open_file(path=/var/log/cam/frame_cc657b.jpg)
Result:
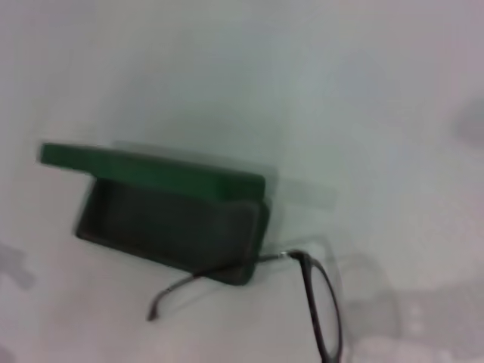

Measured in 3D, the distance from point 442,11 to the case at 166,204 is 0.25 m.
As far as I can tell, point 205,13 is 0.41 m from the camera.
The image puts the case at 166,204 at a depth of 0.37 m.
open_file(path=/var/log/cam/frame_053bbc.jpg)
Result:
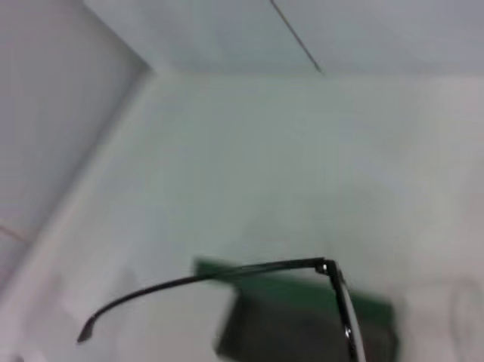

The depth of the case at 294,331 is 0.40 m.
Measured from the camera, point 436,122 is 0.43 m away.
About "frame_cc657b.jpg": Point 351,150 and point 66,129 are 0.28 m apart.
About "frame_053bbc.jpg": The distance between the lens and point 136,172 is 0.72 m.
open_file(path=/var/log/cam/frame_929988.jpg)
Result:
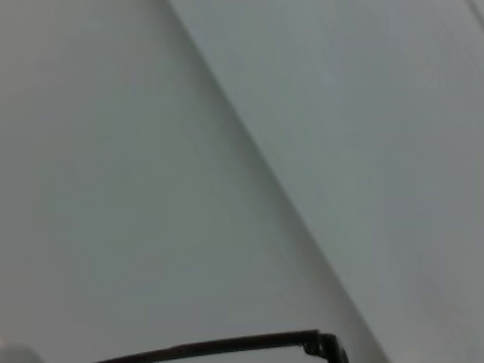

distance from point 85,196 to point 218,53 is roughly 0.21 m
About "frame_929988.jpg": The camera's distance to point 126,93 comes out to 0.78 m.
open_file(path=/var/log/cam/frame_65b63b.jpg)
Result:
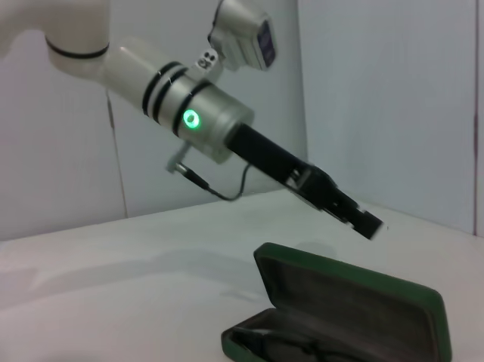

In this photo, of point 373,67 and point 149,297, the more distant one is point 373,67.
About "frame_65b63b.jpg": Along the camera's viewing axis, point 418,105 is 0.60 m out.
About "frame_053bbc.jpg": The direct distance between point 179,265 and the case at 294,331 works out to 0.19 m.
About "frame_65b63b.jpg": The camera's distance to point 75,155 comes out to 0.72 m.
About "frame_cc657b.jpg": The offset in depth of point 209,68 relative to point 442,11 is 0.07 m.
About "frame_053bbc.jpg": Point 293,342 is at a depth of 0.39 m.
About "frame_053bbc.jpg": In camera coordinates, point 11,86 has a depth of 0.67 m.
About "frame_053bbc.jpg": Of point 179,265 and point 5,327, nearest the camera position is point 179,265.
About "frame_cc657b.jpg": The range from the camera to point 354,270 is 0.31 m.
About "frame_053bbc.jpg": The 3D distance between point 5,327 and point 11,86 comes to 0.36 m.
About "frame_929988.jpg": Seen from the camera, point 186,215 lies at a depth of 0.78 m.
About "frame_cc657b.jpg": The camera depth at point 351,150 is 0.33 m.
